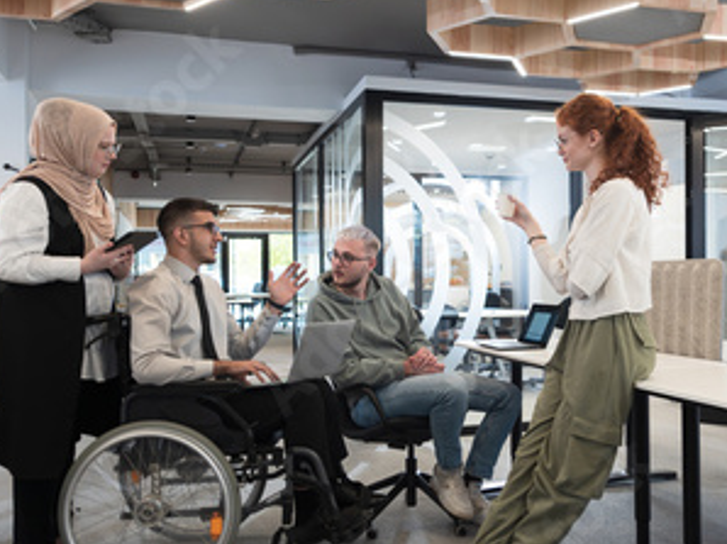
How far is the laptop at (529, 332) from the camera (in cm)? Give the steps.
Edges: (493, 349), (565, 302)
Real size ≈ 37.6 cm
Size in pixels = √((565 - 493)² + (349 - 302)²) = 86 px
Focal length ≈ 790 px
Depth = focal length · real size / size in pixels = 790 · 37.6 / 86 = 345.4 cm
